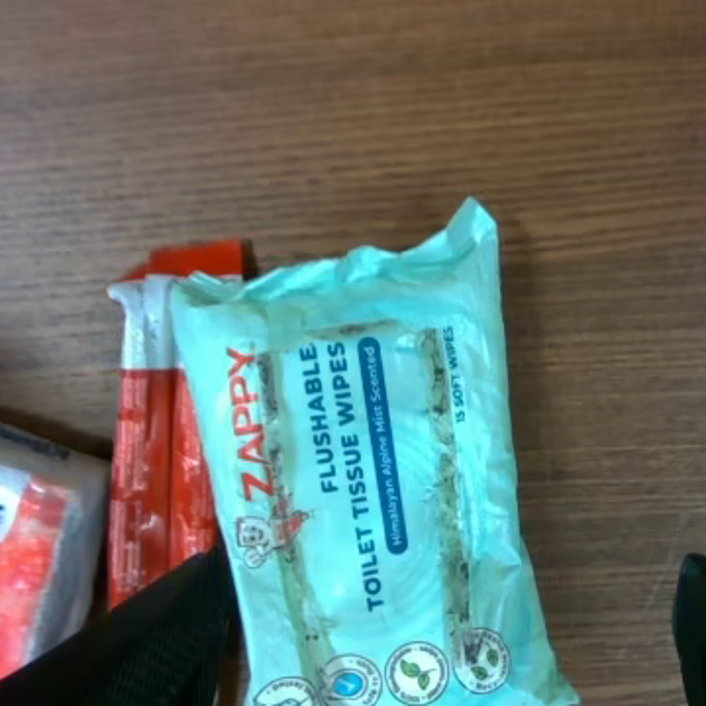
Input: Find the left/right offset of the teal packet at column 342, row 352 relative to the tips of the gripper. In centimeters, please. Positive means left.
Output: +2.4
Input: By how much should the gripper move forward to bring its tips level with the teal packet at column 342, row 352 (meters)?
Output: 0.052
